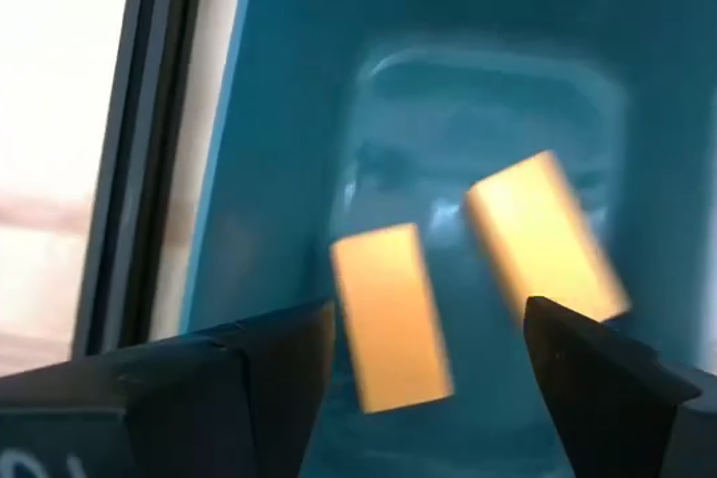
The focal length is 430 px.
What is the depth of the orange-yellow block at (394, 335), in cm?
13.7
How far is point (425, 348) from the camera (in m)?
0.137
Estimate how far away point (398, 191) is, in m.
0.177
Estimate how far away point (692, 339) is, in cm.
12.2
